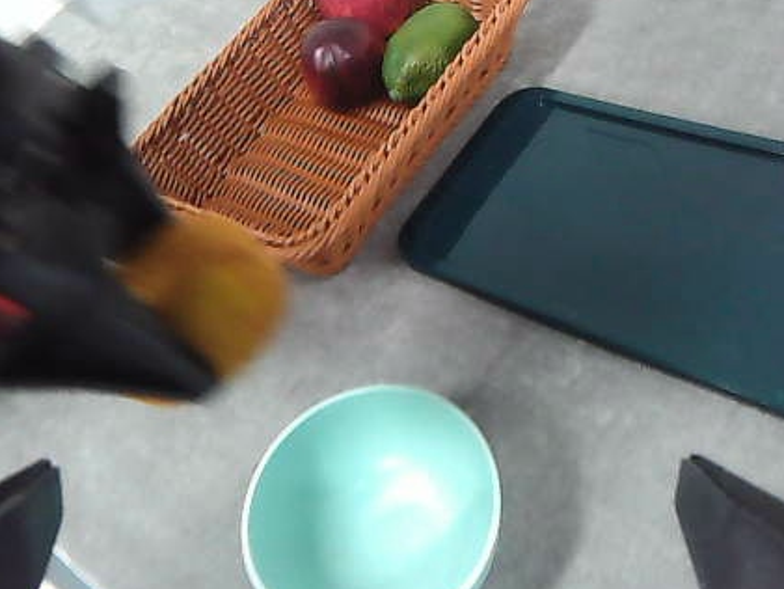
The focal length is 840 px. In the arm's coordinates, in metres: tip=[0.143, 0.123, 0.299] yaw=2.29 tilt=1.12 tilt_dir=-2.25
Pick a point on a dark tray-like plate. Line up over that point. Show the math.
Dark tray-like plate: at (680, 245)
Where the gripper would land: below the image
Offset right in the image ≈ 0.087 m
Offset up in the image ≈ 0.262 m
Image right, in the arm's axes = (cos(yaw), sin(yaw)) = (cos(2.29), sin(2.29)) = (-0.659, 0.752)
Image up, in the arm's axes = (-sin(yaw), cos(yaw)) = (-0.752, -0.659)
Move = offset right · image right + offset up · image up = 0.087 · (-0.659, 0.752) + 0.262 · (-0.752, -0.659) = (-0.254, -0.107) m
New position = tip + move = (0.143, 0.123) + (-0.254, -0.107) = (-0.111, 0.016) m
Distance to move = √((-0.254)² + (-0.107)²) = 0.276 m
Lined up to begin with (within 0.02 m)? 0.276 ≥ 0.02, so no
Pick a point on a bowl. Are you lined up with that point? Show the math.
Bowl: at (373, 513)
Where the gripper would land: below the image
Offset right in the image ≈ -0.091 m
Offset up in the image ≈ 0.131 m
Image right, in the arm's axes = (cos(yaw), sin(yaw)) = (cos(2.29), sin(2.29)) = (-0.659, 0.752)
Image up, in the arm's axes = (-sin(yaw), cos(yaw)) = (-0.752, -0.659)
Move = offset right · image right + offset up · image up = -0.091 · (-0.659, 0.752) + 0.131 · (-0.752, -0.659) = (-0.039, -0.155) m
New position = tip + move = (0.143, 0.123) + (-0.039, -0.155) = (0.104, -0.032) m
Distance to move = √((-0.039)² + (-0.155)²) = 0.160 m
Lined up (within 0.02 m)? 0.160 ≥ 0.02, so no
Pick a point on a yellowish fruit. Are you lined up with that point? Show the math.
Yellowish fruit: at (205, 295)
Where the gripper would land: below the image
Offset right in the image ≈ -0.088 m
Offset up in the image ≈ 0.125 m
Image right, in the arm's axes = (cos(yaw), sin(yaw)) = (cos(2.29), sin(2.29)) = (-0.659, 0.752)
Image up, in the arm's axes = (-sin(yaw), cos(yaw)) = (-0.752, -0.659)
Move = offset right · image right + offset up · image up = -0.088 · (-0.659, 0.752) + 0.125 · (-0.752, -0.659) = (-0.036, -0.149) m
New position = tip + move = (0.143, 0.123) + (-0.036, -0.149) = (0.107, -0.026) m
Distance to move = √((-0.036)² + (-0.149)²) = 0.153 m
Lined up (within 0.02 m)? 0.153 ≥ 0.02, so no
